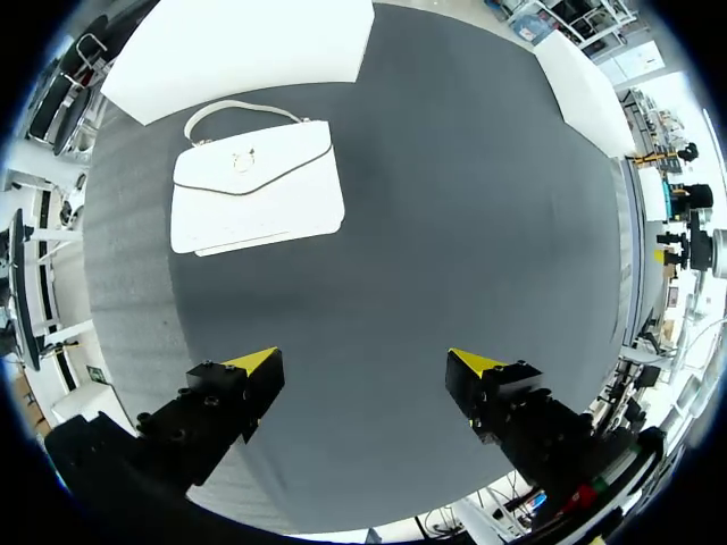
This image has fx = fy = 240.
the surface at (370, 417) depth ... 0.328 meters
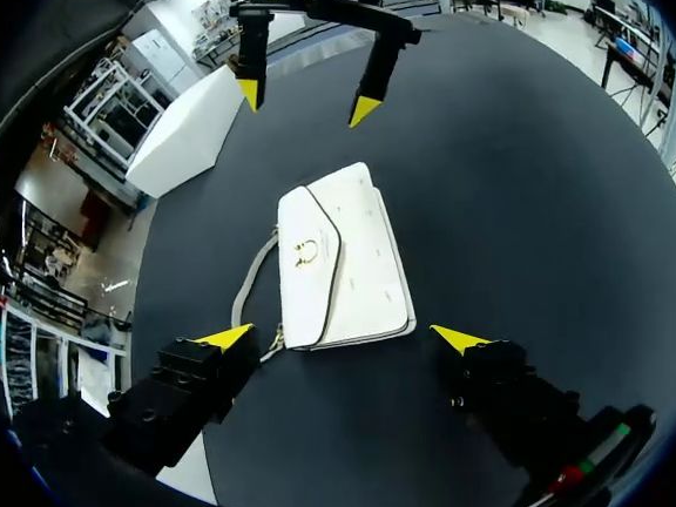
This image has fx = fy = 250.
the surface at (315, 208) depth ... 0.285 meters
